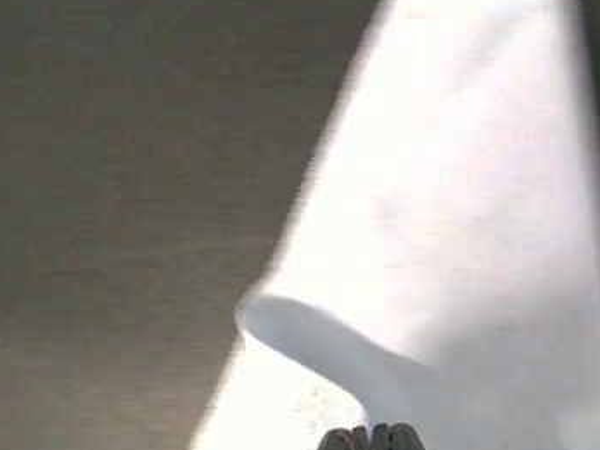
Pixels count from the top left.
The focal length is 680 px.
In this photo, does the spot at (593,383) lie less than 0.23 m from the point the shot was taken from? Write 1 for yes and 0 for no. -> 1
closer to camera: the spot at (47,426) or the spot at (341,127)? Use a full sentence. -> Of the spot at (47,426) and the spot at (341,127), the shallower in depth is the spot at (341,127).
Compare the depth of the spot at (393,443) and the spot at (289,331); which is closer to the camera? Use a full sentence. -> Looking at the spot at (393,443) and the spot at (289,331), what sits nearer the lens is the spot at (393,443).
